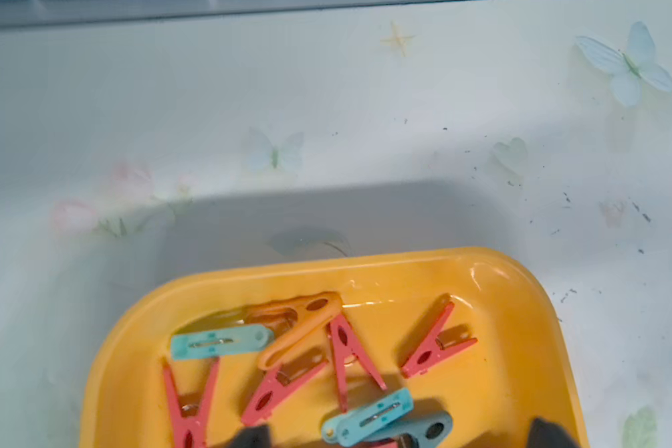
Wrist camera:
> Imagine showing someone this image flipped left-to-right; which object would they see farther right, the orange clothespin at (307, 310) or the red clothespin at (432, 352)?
the orange clothespin
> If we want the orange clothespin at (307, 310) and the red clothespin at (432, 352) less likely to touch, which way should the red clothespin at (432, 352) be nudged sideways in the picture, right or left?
right
